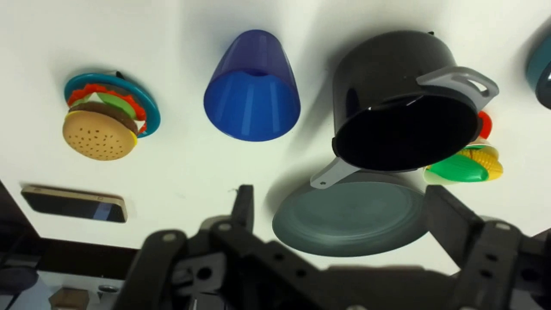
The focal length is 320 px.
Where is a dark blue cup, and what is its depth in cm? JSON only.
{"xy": [263, 114], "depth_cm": 25.6}
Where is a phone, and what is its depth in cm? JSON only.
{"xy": [73, 203], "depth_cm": 49.5}
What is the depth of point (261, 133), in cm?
26.8
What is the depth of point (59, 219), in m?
0.563
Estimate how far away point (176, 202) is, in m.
0.519
